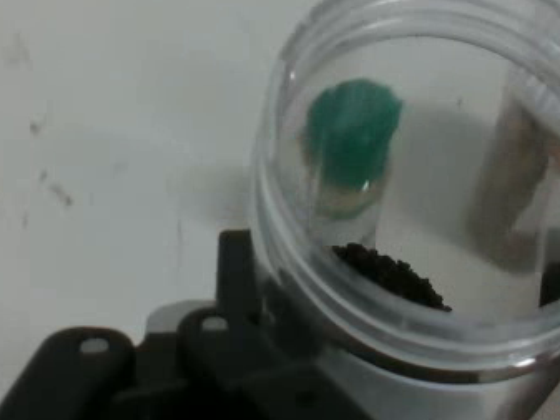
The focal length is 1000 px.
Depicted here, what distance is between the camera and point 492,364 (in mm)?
157

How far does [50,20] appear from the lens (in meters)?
0.528

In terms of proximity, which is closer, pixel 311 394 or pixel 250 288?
pixel 311 394

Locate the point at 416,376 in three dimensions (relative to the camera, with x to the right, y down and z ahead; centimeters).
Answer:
(2.1, 2.6, 15.8)

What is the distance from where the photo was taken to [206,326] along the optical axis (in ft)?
0.489

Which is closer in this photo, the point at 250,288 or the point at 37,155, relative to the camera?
the point at 250,288

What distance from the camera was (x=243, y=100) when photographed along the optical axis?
1.649 feet

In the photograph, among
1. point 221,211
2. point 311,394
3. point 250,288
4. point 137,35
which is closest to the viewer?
point 311,394

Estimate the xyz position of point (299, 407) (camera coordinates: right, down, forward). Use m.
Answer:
(0.002, 0.023, 0.117)

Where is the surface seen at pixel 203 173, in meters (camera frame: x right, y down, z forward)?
(-0.036, -0.017, 0.477)

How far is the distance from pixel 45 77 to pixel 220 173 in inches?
4.24

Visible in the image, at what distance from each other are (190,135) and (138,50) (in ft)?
0.205

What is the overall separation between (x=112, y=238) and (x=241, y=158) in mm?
74

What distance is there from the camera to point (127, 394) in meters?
0.139

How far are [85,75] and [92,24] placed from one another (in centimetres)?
3.6

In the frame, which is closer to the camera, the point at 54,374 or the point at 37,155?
the point at 54,374

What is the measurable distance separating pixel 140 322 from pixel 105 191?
0.071 m

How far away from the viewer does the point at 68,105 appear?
497 millimetres

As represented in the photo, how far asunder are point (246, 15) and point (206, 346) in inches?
16.22

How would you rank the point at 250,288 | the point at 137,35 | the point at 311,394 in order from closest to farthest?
the point at 311,394 < the point at 250,288 < the point at 137,35

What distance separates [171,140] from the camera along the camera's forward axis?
48.7cm

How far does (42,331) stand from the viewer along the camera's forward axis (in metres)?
0.429

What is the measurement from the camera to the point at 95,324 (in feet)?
1.414
